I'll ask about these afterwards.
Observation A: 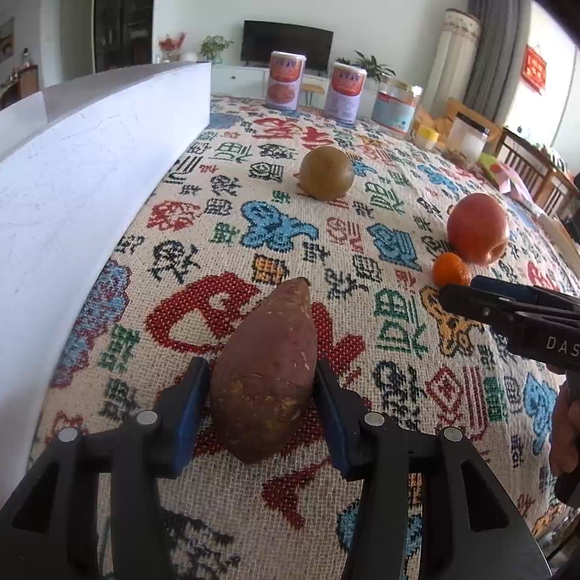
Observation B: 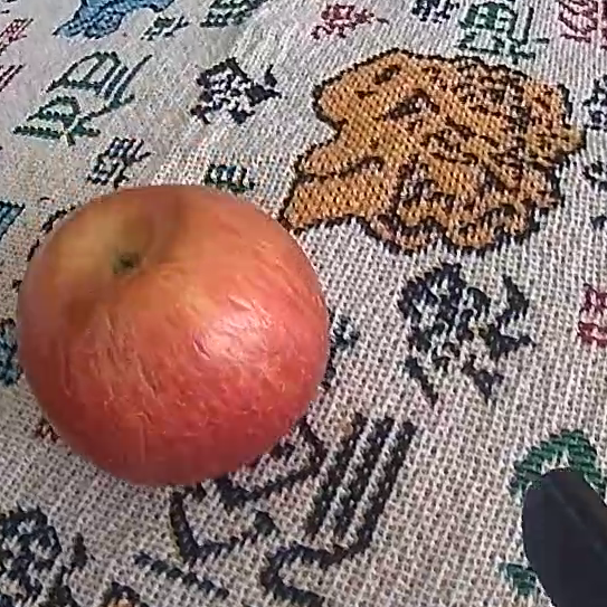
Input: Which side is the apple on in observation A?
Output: Right
